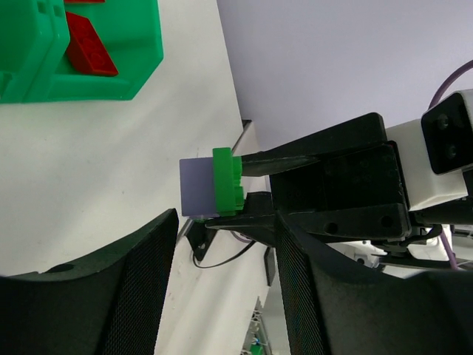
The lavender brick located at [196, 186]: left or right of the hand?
Looks like left.
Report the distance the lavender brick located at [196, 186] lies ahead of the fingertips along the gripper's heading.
Around 1.1 cm to go.
